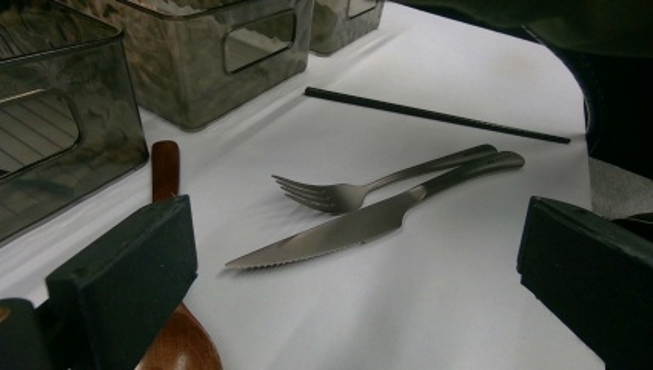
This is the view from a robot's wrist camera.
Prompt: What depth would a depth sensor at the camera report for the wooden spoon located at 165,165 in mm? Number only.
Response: 198

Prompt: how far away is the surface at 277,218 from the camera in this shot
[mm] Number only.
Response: 190

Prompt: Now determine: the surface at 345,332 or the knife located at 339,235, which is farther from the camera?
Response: knife located at 339,235

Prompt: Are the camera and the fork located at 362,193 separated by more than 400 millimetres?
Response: no

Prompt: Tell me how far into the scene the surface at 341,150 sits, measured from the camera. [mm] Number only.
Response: 243

